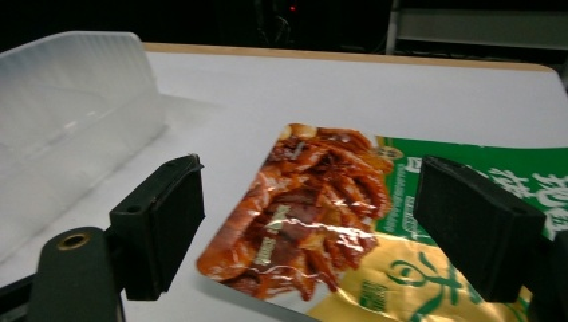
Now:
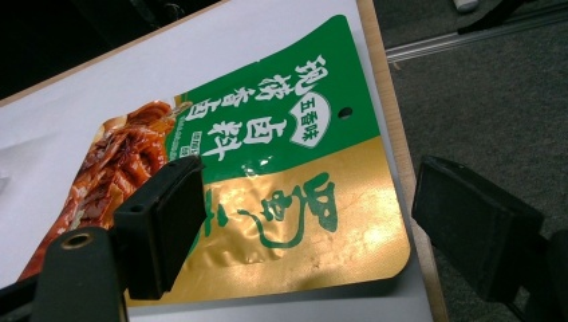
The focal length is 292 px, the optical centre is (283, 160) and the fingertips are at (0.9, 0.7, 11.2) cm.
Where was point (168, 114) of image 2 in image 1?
[375, 152]
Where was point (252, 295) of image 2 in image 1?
out of view
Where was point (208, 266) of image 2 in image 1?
out of view
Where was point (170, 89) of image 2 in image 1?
[361, 123]
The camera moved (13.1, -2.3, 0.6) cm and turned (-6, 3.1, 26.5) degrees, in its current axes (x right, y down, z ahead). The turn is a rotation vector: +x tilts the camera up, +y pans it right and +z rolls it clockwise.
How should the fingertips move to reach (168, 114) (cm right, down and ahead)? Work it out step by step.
In image 1: (375, 152)
Lens distortion: small
Corrected for the turn = (375, 152) rotated by (6, -3.1, -26.5) degrees = (340, 86)
Parallax in x = 340 - 168 = 172 px
Pixels from centre = 340 - 283 = 57 px
Depth = (focal length * move right - pixels from centre * move ahead) / parallax = (292 * 13.1 - 57 * 0.6) / 172 = (3825.2 - 34.2) / 172 = 3791 / 172 = 22.0 cm
Right of the camera = (x - centre x) * depth / focal length = (168 - 283) * 22.0 / 292 = -8.7 cm
Down from the camera = (y - centre y) * depth / focal length = (114 - 160) * 22.0 / 292 = -3.5 cm
From the fingertips = (right, down, depth) - fingertips = (-8.7, -3.5, 22.0) - (0.9, 0.7, 11.2) = (-9.6, -4.2, 10.8) cm
Is that point where the fingertips would close? no
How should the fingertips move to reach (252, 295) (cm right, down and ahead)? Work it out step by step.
In image 1: out of view, so can't triangulate
Depth by eye ~ 11.9 cm
Right of the camera = (x - centre x) * depth / focal length = (252 - 283) * 11.9 / 292 = -1.3 cm
Down from the camera = (y - centre y) * depth / focal length = (295 - 160) * 11.9 / 292 = 5.5 cm
From the fingertips = (right, down, depth) - fingertips = (-1.3, 5.5, 11.9) - (0.9, 0.7, 11.2) = (-2.2, 4.8, 0.7) cm
Is that point where the fingertips would close? no
